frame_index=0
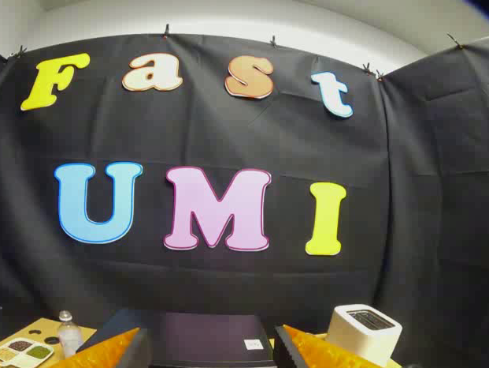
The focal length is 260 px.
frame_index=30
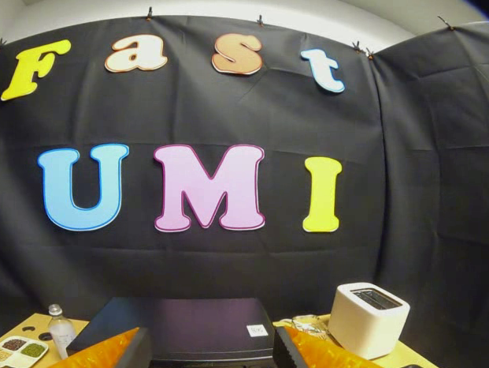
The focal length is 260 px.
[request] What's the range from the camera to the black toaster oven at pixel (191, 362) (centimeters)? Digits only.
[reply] 25
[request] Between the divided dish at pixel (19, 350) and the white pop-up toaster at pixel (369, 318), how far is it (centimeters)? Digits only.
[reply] 85
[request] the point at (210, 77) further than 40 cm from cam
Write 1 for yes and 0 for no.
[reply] 1
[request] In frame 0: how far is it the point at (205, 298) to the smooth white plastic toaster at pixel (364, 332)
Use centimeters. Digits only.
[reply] 53
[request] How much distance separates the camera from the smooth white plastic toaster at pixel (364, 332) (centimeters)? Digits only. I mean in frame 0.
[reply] 45
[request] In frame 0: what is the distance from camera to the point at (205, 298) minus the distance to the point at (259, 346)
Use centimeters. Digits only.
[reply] 43
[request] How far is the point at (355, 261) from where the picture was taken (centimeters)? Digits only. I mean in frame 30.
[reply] 95
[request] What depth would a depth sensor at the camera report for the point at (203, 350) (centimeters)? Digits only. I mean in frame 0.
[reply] 32
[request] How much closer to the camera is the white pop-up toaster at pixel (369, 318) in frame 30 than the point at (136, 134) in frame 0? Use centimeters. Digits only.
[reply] 39
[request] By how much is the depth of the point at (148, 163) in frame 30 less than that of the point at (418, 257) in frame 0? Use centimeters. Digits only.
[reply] 13
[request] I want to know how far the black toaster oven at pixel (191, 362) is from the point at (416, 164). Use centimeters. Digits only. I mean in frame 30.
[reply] 118
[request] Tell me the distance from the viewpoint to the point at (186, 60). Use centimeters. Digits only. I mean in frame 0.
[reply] 94
